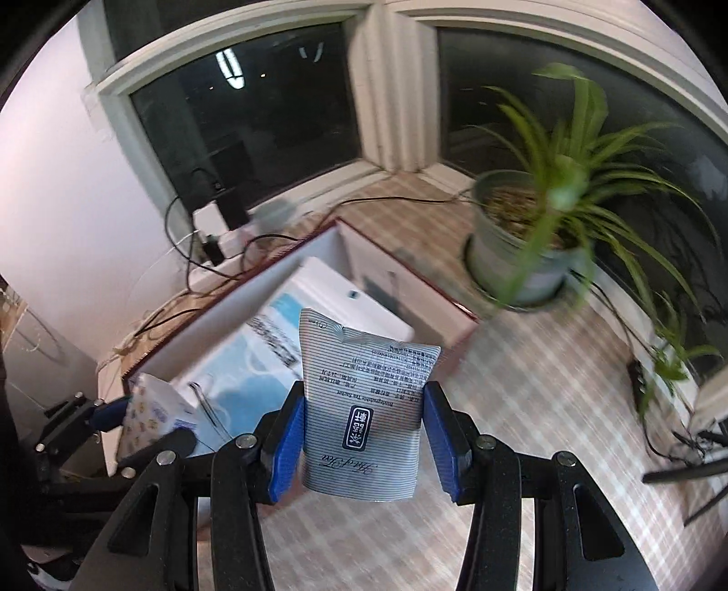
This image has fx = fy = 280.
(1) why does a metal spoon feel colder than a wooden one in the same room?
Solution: metal conducts heat away from your hand faster than wood does, so it feels colder even at the same temperature.
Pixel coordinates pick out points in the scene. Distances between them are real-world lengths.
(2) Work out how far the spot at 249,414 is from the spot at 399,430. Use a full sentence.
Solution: Measured point to point, the spot at 249,414 and the spot at 399,430 are 0.130 m apart.
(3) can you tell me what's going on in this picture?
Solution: a black gripper with blue pads is holding a small striped packet over an open box on a checkered surface, with a leafy potted plant, some cables and dark windows around it.
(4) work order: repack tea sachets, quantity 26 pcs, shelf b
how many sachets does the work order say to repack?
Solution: it says to repack 26 pcs.
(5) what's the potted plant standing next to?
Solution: it's on the checkered surface beside the dark windows, near a corner of the open box.
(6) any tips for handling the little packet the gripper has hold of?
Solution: squeeze it gently by the sides so the thin wrapper doesn't burst or slip out.
